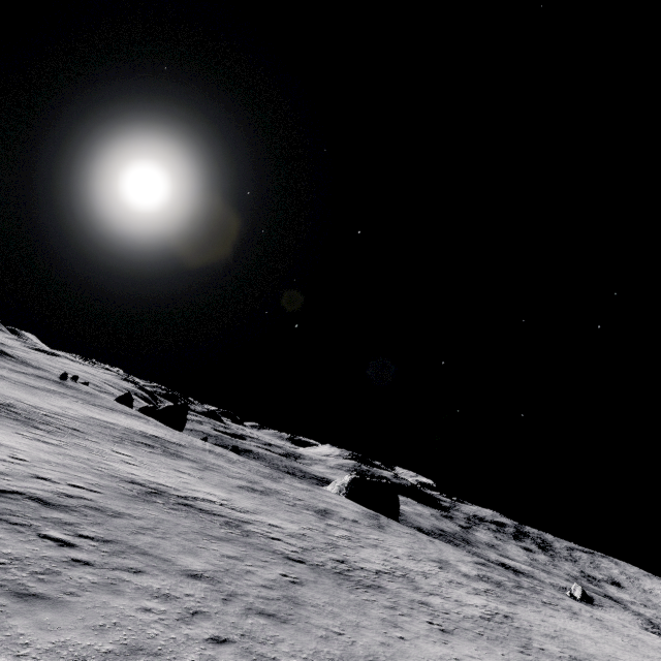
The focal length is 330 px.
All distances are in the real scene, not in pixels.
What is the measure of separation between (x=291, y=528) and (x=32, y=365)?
254 feet

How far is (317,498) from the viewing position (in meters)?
41.8

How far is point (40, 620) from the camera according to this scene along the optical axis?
6016 millimetres

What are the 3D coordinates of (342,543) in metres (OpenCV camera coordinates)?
(0.82, 14.65, 22.70)

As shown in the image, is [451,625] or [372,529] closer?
[451,625]

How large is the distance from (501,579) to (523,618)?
511 inches

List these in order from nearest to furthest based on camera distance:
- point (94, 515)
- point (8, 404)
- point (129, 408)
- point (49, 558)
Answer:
point (49, 558) → point (94, 515) → point (8, 404) → point (129, 408)

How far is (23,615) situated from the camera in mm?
5977

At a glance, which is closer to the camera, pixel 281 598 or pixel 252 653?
pixel 252 653

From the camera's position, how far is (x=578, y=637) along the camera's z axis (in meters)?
20.1

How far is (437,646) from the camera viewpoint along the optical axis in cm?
1172

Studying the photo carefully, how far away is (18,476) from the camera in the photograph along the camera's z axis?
12.7 m

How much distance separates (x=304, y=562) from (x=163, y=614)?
934 centimetres

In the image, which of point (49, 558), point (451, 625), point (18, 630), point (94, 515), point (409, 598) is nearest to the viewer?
point (18, 630)

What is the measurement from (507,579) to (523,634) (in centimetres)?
1906

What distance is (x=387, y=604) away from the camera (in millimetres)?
14016

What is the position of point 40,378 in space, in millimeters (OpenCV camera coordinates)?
(-50813, 8424, 57969)

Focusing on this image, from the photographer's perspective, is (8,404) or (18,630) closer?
(18,630)

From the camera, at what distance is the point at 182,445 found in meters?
43.5

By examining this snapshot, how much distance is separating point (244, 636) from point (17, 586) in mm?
4952

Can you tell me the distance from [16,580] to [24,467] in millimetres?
9683

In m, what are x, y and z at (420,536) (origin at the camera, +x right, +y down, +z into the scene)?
(11.30, 25.76, 41.31)

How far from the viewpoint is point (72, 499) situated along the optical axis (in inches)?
491
